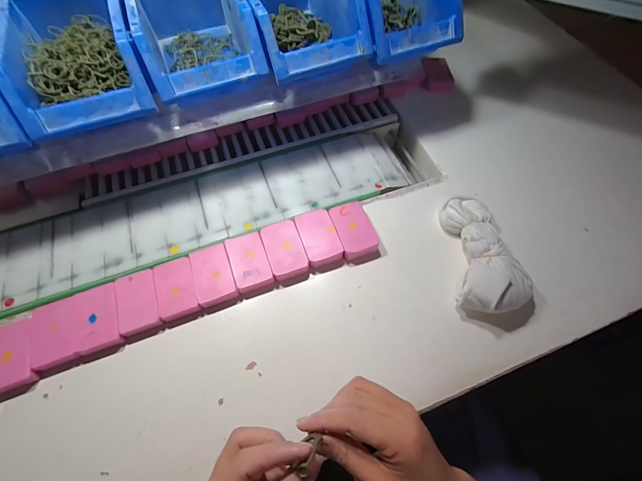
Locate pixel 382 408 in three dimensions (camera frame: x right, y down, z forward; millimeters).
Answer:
(49, 134, 246)

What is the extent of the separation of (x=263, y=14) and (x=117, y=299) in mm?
351

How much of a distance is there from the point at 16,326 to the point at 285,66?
1.349 feet

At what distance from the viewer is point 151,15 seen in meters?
0.40

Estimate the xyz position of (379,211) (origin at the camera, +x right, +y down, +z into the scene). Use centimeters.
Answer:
(8.2, -4.0, 43.1)

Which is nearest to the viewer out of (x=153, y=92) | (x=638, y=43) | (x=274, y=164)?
(x=153, y=92)

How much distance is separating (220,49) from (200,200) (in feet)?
0.66

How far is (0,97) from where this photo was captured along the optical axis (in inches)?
11.30

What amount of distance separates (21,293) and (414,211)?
19.61 inches

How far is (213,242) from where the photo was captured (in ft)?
1.30

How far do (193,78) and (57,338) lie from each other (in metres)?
0.32

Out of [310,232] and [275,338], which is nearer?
[275,338]

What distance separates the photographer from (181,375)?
13.20 inches

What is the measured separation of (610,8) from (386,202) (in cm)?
30.6

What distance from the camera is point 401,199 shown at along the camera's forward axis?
0.44 m

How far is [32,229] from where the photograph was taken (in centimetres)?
40.5

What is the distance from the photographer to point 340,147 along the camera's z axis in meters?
0.48

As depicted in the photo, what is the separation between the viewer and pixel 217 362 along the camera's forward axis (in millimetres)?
341

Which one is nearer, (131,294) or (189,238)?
(131,294)

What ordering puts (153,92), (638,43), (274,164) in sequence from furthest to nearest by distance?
(638,43) > (274,164) > (153,92)

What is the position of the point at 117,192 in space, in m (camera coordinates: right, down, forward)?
(-0.294, -0.069, 0.445)

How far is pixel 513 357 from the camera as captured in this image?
1.122 feet

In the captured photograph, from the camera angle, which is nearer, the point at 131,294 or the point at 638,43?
the point at 131,294
